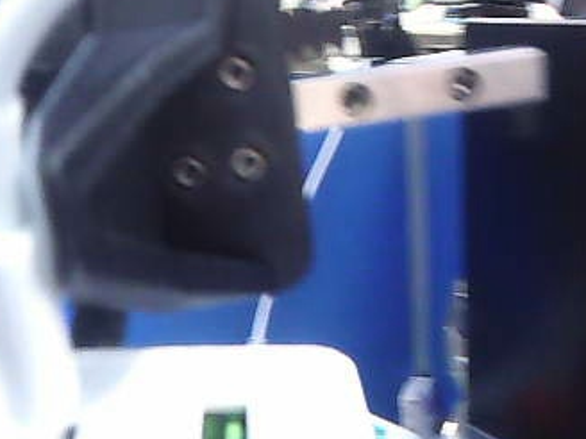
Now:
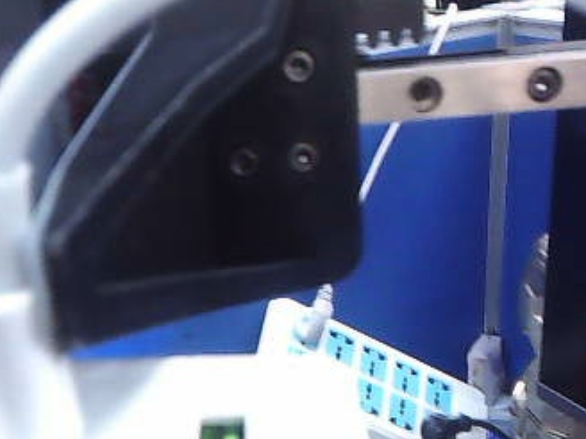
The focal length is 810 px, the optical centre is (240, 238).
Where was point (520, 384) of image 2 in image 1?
[451, 425]
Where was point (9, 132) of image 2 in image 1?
moved
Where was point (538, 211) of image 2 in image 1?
[458, 254]
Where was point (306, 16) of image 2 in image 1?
moved
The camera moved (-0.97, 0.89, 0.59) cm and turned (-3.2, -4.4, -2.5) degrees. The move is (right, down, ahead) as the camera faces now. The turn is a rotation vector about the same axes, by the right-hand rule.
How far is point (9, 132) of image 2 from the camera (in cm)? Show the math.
Same point in image 1: it moved, so can't triangulate
Depth by eye: about 8.3 cm
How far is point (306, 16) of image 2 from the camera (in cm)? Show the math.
Same point in image 1: it moved, so can't triangulate
Depth by eye: about 13.1 cm
